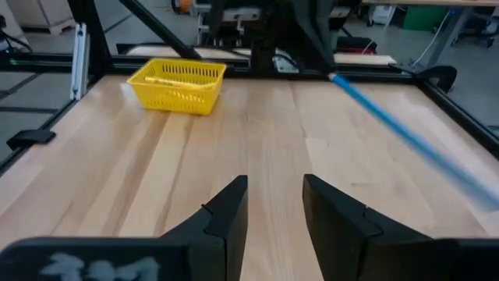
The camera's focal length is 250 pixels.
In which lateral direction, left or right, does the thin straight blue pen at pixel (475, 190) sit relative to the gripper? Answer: right
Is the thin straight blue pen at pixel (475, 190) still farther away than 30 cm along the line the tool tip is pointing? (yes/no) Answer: no
